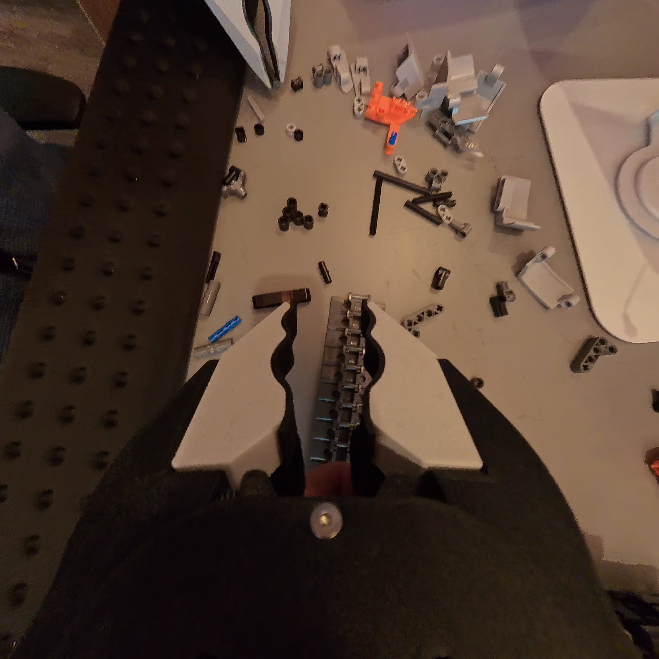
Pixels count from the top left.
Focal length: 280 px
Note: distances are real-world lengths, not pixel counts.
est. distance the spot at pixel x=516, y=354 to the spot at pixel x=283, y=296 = 169 millimetres
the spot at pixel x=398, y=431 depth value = 70 millimetres
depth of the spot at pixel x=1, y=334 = 169 millimetres
